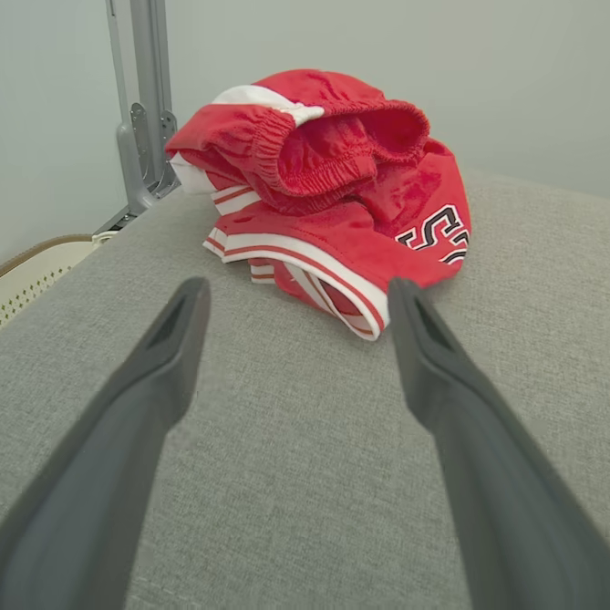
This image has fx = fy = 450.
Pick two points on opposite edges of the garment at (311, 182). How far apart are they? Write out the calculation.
Actual span ≈ 20.4 cm
Edges: (190, 120), (463, 259)
Span in pixels = √((463 - 190)² + (259 - 120)²) = 306 px
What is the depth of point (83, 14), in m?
0.68
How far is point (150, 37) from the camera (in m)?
0.86
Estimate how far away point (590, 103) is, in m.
0.69
